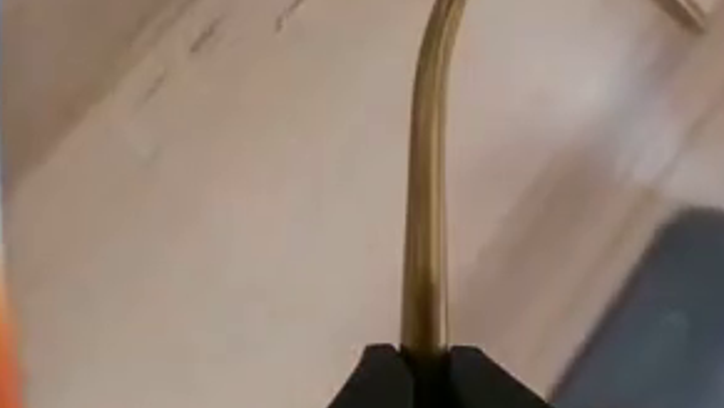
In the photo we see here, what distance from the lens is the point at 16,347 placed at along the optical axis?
150mm

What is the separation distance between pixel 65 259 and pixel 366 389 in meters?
0.084

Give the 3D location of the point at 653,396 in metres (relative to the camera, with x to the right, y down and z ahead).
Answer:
(0.090, 0.060, 0.247)

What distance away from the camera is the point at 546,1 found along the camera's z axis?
0.213 metres

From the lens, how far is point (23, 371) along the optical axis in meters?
0.152

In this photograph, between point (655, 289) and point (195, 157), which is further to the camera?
point (655, 289)

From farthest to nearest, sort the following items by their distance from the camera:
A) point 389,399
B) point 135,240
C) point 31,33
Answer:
point 135,240
point 31,33
point 389,399

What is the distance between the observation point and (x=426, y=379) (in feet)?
0.328

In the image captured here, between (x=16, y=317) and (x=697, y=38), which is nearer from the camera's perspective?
(x=16, y=317)

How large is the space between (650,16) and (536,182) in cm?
6.3

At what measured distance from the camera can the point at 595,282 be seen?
26.4 cm

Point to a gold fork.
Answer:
(431,212)

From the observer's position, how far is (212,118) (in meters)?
0.162

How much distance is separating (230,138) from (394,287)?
0.064m

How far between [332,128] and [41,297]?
7.1 centimetres

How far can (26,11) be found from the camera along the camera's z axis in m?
0.136

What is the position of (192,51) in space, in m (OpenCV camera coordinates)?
(-0.032, -0.029, 0.156)

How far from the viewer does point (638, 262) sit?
27.6 cm
